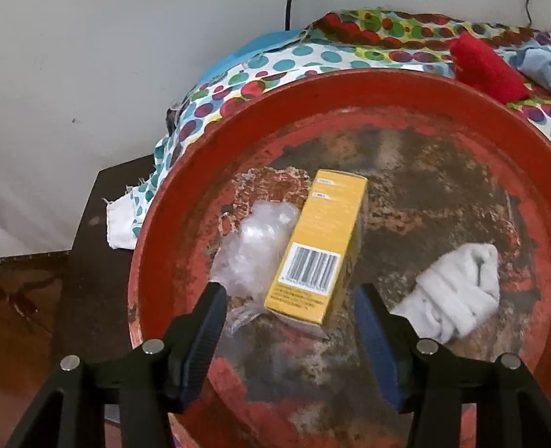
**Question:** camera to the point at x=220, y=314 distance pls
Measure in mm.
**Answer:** about 104 mm

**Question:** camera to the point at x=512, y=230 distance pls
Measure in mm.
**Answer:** about 164 mm

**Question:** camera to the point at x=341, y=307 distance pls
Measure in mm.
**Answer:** about 177 mm

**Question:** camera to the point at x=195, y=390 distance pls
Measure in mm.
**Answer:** about 71 mm

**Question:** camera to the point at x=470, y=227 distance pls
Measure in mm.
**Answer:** about 176 mm

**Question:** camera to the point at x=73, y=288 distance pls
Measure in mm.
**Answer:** about 440 mm

